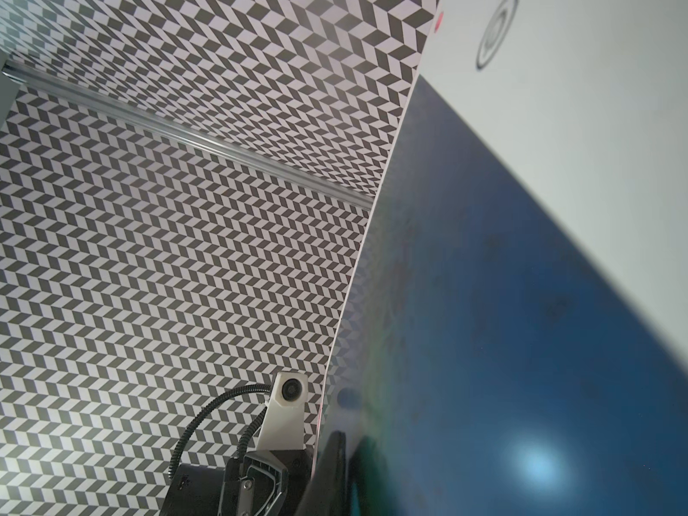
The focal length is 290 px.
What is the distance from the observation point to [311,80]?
19.09 inches

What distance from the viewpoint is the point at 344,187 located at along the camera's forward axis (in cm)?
87.9

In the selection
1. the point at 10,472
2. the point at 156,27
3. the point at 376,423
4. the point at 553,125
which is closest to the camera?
the point at 553,125

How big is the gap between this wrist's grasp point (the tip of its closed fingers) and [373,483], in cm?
3.3

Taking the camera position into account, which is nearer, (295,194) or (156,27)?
(156,27)

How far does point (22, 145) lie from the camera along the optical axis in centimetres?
64.3

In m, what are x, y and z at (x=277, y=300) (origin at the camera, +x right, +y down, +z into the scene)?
(-0.185, 0.111, 0.805)

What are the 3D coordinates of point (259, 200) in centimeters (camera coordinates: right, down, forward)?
(-23.7, -15.0, 80.8)

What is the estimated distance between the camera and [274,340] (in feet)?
2.604

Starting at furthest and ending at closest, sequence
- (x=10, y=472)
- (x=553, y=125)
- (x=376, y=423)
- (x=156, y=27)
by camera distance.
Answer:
(x=10, y=472), (x=156, y=27), (x=376, y=423), (x=553, y=125)

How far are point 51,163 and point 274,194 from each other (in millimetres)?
510

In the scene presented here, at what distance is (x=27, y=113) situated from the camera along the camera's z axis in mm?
650

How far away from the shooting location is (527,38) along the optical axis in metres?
0.065

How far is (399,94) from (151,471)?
925mm

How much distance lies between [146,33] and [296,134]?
0.296m

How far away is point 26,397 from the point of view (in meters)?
0.608

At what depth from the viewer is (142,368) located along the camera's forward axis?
2.238 ft

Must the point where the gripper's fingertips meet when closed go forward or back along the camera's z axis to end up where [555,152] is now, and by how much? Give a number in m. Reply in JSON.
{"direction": "back", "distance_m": 0.043}

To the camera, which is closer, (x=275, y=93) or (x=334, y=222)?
(x=275, y=93)

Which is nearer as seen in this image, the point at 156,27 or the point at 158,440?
the point at 156,27

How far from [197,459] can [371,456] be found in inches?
32.31

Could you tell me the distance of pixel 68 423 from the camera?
2.057 feet

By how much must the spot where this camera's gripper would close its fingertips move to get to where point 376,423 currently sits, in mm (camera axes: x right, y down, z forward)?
(12, 1, 5)

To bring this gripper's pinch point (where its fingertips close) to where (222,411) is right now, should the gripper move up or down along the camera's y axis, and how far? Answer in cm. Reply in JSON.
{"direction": "down", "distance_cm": 30.8}

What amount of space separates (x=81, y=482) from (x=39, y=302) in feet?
1.263

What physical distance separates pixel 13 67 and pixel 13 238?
0.349 meters

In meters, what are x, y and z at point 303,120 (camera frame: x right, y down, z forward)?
(-0.084, -0.264, 0.600)
